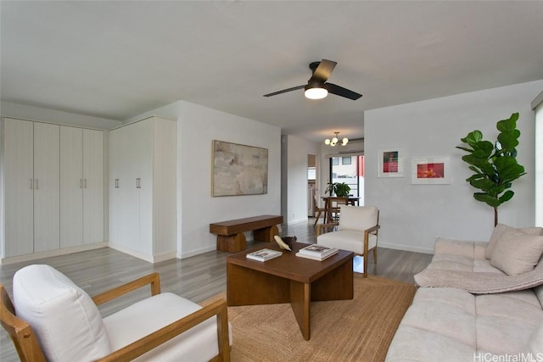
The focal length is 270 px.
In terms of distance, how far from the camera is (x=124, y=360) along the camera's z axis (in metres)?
1.04

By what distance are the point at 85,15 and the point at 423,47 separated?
2.93 meters

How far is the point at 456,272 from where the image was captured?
2.04 metres

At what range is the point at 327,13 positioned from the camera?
6.67 feet

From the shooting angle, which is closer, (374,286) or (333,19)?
(333,19)

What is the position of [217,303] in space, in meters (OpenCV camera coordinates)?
(-0.28, 0.63, 1.39)

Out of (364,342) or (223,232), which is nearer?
(364,342)

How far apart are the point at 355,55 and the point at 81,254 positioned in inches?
198

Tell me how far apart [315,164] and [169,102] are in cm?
564

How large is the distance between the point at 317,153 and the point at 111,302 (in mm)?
7085

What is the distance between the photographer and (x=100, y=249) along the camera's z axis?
4.76m

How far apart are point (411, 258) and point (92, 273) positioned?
4.45m

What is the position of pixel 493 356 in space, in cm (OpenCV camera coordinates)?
(96, 76, 115)

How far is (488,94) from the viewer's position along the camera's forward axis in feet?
12.4

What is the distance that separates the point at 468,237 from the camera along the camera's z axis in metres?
3.95

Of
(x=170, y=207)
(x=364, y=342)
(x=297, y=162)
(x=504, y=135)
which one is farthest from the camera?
(x=297, y=162)

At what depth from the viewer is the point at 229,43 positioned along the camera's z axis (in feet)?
8.15

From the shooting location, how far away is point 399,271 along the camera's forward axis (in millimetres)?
3408

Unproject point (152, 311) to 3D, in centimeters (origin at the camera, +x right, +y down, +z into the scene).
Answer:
(-70, 76, 156)

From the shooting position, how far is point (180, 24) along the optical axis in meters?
2.18

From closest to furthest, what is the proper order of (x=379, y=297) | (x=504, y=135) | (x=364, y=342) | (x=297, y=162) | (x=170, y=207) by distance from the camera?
(x=364, y=342) → (x=379, y=297) → (x=504, y=135) → (x=170, y=207) → (x=297, y=162)

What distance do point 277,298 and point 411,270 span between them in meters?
1.98

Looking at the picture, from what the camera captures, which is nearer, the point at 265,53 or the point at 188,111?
the point at 265,53
